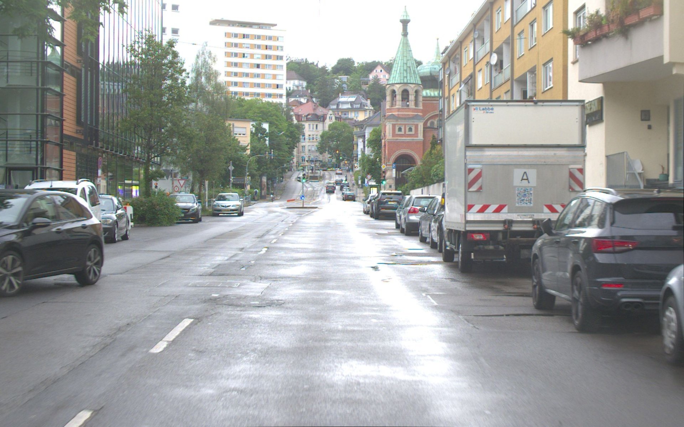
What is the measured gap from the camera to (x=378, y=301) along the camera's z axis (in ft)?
54.0

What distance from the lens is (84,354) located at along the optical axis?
36.7ft

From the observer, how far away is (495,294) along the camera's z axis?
719 inches

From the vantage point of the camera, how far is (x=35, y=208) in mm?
17992

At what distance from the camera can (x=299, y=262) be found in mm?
24955

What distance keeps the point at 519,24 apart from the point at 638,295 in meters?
61.6

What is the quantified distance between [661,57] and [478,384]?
67.6 ft

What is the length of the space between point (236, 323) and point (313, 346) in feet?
6.79

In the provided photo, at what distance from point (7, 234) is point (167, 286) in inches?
110

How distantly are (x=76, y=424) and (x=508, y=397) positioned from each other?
10.5ft

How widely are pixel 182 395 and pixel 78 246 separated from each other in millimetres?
9391

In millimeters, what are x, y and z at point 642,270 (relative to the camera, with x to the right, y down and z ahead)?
(3197, 647, 12881)

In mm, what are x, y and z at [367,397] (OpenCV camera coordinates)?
(208, 1380, 9008)

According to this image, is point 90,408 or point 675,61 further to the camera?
point 675,61

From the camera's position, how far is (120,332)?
42.1 feet

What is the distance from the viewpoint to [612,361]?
11.1m

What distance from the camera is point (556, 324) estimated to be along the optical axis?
46.9 feet

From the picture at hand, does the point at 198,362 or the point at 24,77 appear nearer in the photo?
the point at 198,362

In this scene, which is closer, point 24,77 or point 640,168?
point 640,168

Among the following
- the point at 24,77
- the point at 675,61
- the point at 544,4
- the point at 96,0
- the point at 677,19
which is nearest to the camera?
the point at 677,19

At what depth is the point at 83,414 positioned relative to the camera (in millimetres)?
8373

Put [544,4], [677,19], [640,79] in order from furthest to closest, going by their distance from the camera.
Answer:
[544,4] → [640,79] → [677,19]

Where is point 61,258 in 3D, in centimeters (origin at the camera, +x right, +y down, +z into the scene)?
(-400, 71, 1754)
